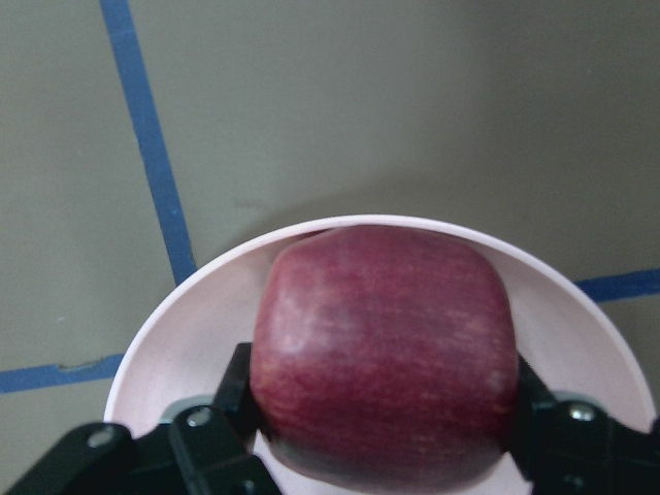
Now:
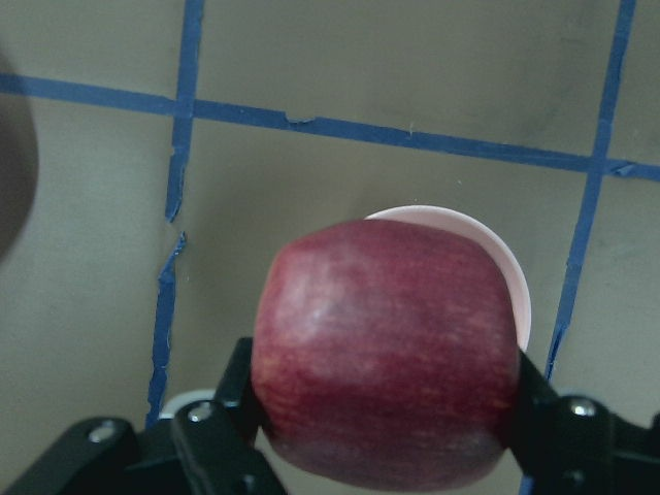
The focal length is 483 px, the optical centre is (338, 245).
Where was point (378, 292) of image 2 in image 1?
moved
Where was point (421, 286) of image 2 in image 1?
moved
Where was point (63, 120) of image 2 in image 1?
out of view
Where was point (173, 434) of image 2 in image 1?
on the gripper
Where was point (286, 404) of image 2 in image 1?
moved
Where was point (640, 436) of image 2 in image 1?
on the gripper
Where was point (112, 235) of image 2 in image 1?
out of view
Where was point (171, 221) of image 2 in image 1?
out of view
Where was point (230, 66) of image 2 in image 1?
out of view
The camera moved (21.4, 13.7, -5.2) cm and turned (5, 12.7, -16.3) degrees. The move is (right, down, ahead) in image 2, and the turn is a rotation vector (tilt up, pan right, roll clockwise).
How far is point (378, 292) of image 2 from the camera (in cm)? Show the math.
Same point in image 1: it moved, so can't triangulate
Depth by eye: about 12.2 cm
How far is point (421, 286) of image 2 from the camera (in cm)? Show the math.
Same point in image 1: it moved, so can't triangulate
Depth by eye: about 12.4 cm
